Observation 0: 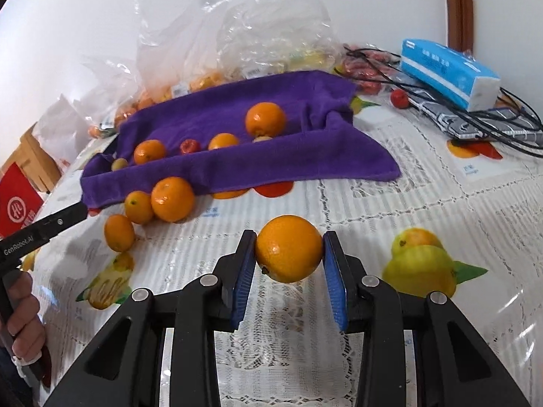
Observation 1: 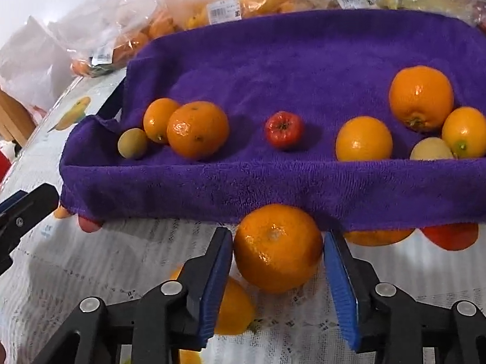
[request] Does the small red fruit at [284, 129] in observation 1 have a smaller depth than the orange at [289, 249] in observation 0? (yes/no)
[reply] No.
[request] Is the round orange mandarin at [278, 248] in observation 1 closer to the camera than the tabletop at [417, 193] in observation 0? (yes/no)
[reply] Yes.
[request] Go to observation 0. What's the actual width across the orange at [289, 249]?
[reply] Approx. 3.3 centimeters.
